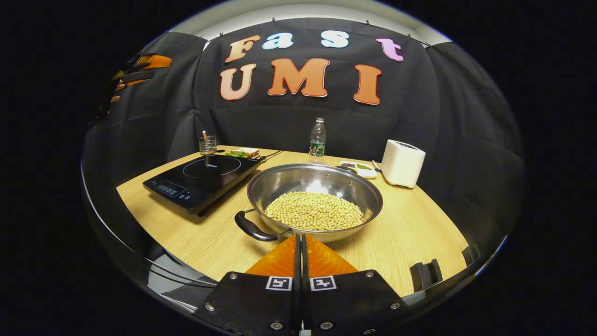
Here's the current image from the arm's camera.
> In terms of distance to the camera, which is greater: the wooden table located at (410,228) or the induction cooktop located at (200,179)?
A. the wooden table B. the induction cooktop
B. the induction cooktop
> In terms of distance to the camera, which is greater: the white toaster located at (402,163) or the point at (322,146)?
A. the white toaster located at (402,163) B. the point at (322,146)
B. the point at (322,146)
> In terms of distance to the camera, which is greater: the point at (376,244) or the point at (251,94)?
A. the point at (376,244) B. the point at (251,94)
B. the point at (251,94)
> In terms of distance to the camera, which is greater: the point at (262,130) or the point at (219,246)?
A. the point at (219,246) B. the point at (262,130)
B. the point at (262,130)
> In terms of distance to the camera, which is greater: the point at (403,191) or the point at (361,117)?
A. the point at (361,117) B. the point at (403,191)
A. the point at (361,117)
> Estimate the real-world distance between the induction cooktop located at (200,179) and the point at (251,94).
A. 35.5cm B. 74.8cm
B. 74.8cm
